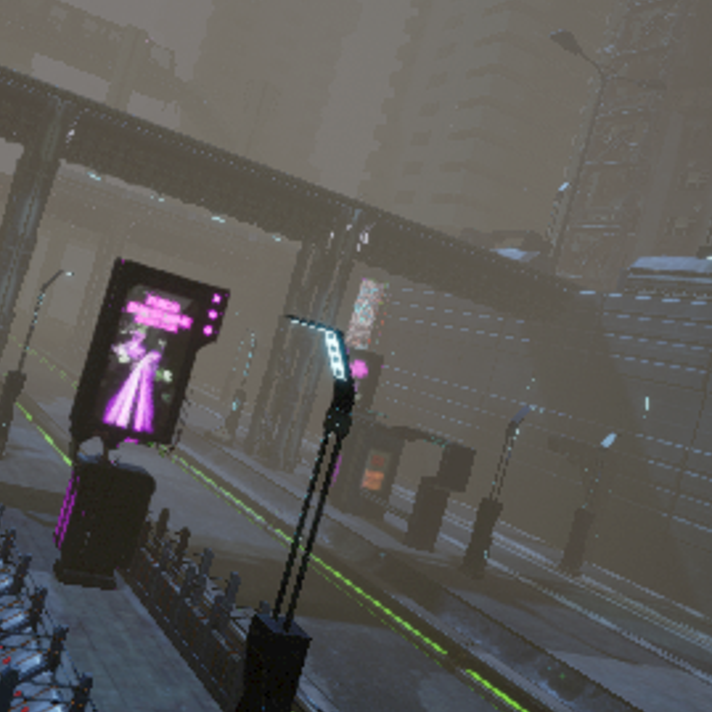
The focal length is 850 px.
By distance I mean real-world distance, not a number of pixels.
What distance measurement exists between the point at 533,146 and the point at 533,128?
5.63 ft

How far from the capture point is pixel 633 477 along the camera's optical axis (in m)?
39.8

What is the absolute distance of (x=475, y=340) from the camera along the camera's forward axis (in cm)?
4933

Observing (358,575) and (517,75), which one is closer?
(358,575)

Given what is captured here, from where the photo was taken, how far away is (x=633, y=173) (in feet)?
199

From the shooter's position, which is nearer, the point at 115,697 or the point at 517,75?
the point at 115,697

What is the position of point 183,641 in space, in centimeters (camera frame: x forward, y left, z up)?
(1403, 292, -466)

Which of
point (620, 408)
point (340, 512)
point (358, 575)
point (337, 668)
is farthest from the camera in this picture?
point (620, 408)

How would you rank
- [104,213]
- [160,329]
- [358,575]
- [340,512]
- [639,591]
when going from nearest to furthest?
1. [160,329]
2. [358,575]
3. [340,512]
4. [639,591]
5. [104,213]

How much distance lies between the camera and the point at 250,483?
35396 mm

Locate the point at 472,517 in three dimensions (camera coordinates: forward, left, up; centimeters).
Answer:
(4283, -503, -746)

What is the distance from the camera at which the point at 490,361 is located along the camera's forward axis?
48.3 meters

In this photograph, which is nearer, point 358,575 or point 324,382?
point 358,575

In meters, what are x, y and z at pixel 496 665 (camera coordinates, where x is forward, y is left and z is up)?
(21.08, -2.94, -6.99)

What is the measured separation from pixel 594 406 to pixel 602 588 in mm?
10348

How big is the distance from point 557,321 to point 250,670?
123 feet

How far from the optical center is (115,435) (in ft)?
50.5

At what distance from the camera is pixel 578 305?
44.1m

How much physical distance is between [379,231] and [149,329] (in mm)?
23535

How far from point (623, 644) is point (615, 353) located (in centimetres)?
1821

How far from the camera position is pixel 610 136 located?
62838 millimetres

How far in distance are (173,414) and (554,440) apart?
25294mm

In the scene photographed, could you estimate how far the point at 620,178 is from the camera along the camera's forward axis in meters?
61.1
